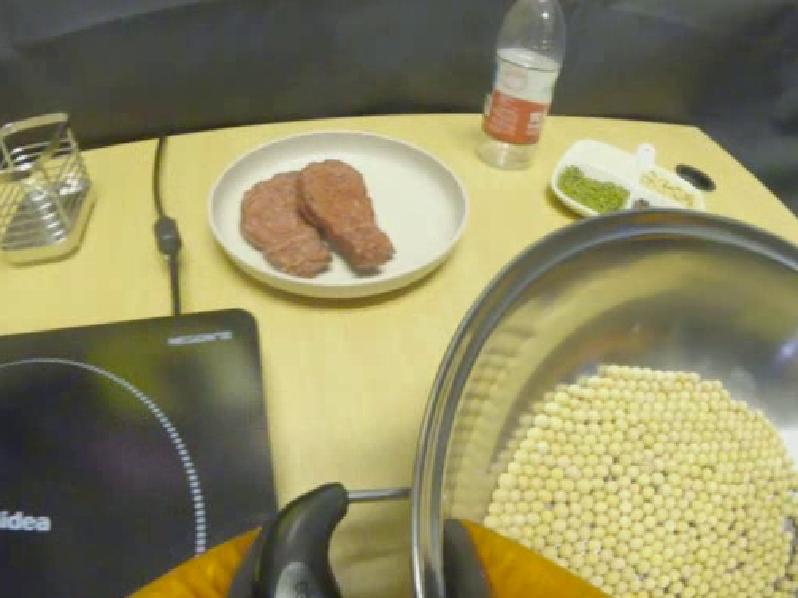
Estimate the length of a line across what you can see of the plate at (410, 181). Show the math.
Actual size ~ 20.9 cm
Edges: (210, 214), (467, 214)
Size in pixels = 467 - 210 = 257 px
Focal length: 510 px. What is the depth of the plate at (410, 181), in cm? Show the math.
Depth = focal length * actual size / size in pixels = 510 * 20.9 / 257 = 41.5 cm
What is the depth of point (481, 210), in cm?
43.1
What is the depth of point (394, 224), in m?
0.406
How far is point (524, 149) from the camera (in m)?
0.455
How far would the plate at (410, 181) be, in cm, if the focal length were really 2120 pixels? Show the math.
Depth = focal length * actual size / size in pixels = 2120 * 20.9 / 257 = 172.4 cm
